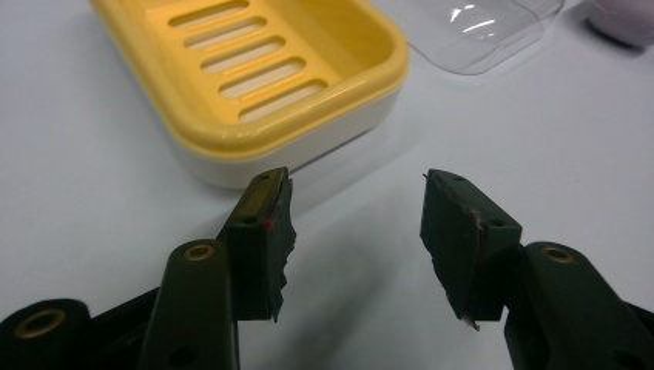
* **measured depth of the spot at pixel 111,201:** 126 millimetres.
* **range to the spot at pixel 452,272:** 80 millimetres.
* **the spot at pixel 121,196 depth from viewpoint:** 127 millimetres.
* **which nearer the spot at pixel 338,73 vs the spot at pixel 301,154:** The spot at pixel 301,154.
